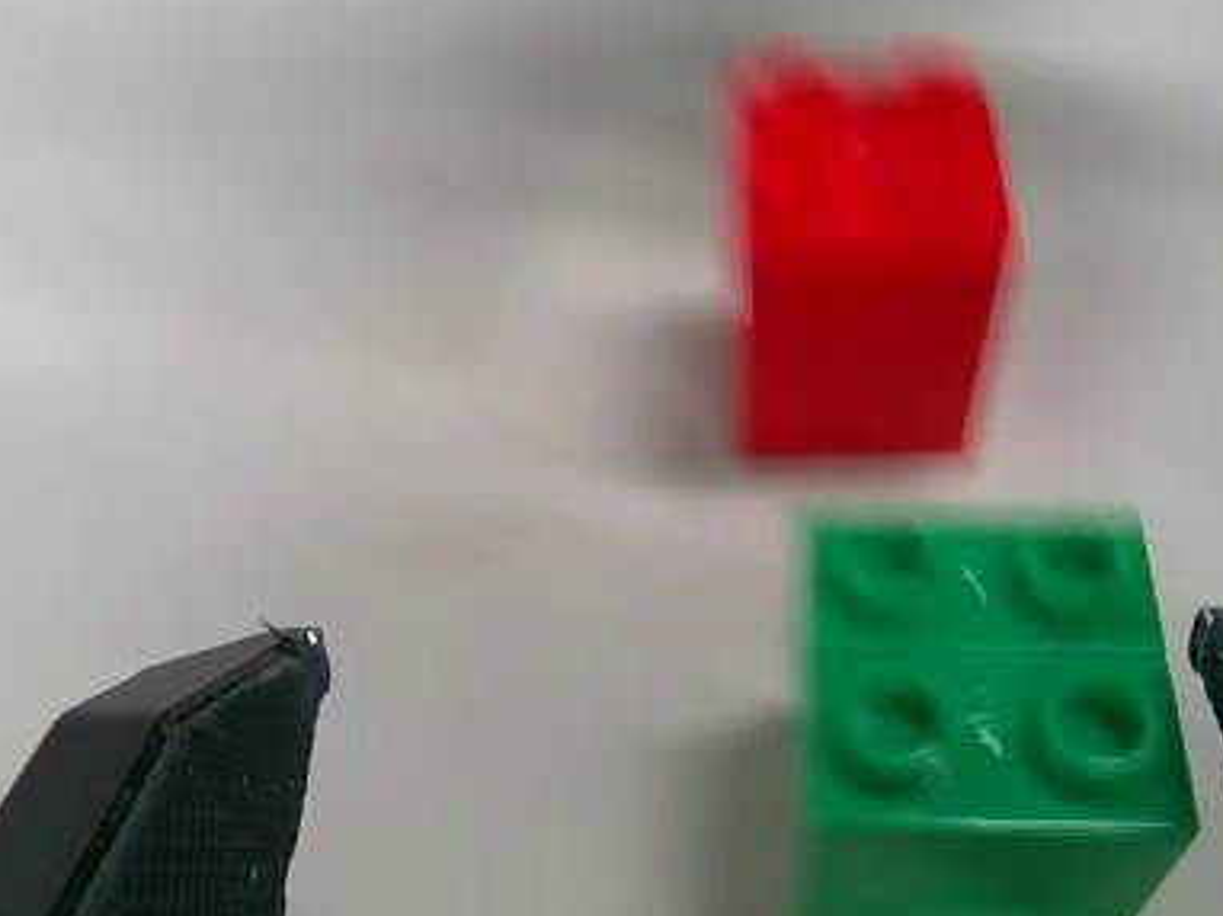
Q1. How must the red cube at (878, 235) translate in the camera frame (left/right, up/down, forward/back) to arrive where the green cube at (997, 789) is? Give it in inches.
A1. 0.1 to the right, then 2.1 down, then 1.3 back

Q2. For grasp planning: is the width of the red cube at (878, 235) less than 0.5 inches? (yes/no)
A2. no

